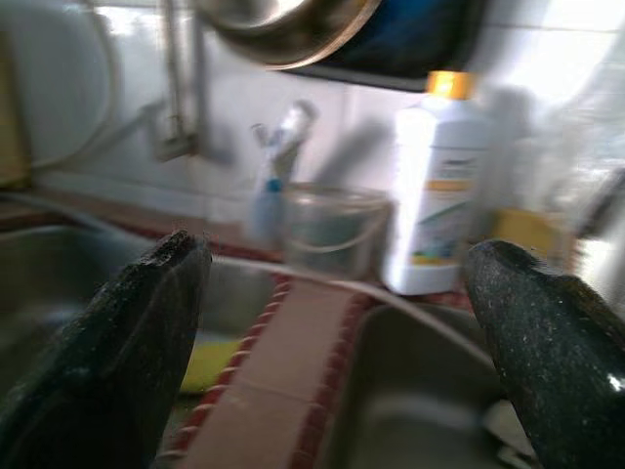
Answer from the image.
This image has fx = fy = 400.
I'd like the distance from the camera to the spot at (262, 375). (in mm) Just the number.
302

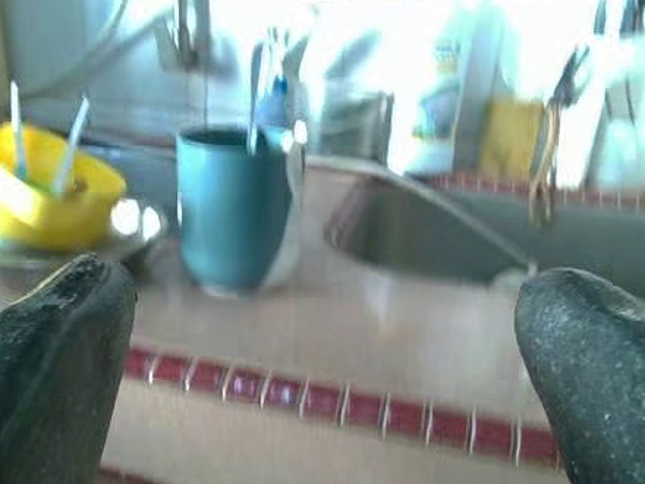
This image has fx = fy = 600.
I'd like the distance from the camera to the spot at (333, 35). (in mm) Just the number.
768

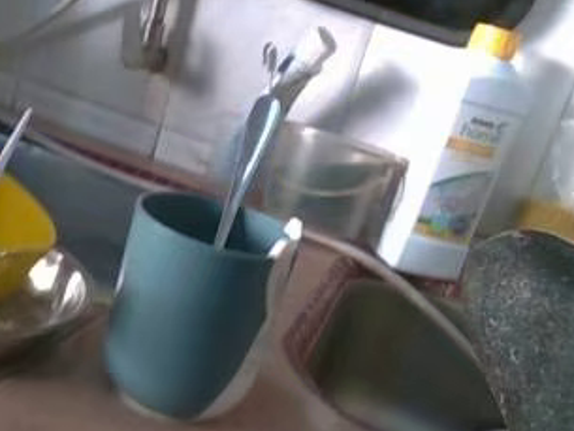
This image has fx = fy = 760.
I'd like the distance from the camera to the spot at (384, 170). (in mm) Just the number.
706

